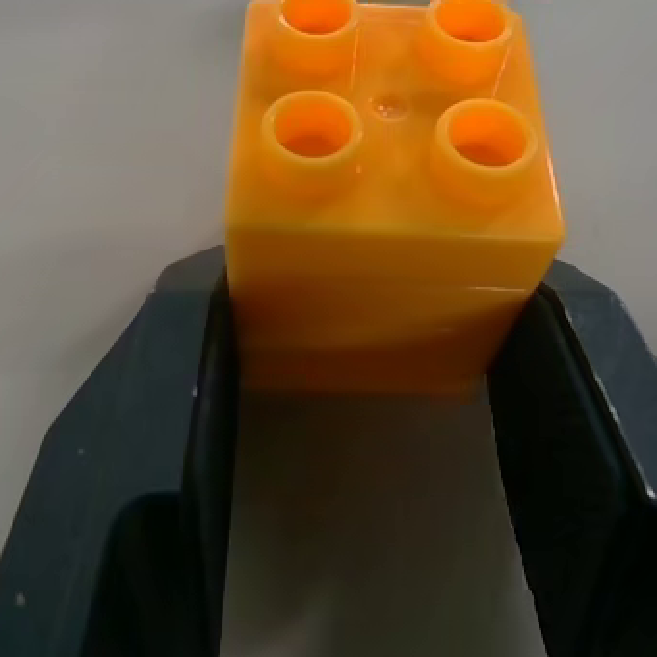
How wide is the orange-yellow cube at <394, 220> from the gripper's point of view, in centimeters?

3.2cm

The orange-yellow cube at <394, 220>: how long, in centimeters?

4.5cm

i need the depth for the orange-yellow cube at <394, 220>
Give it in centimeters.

7.3cm

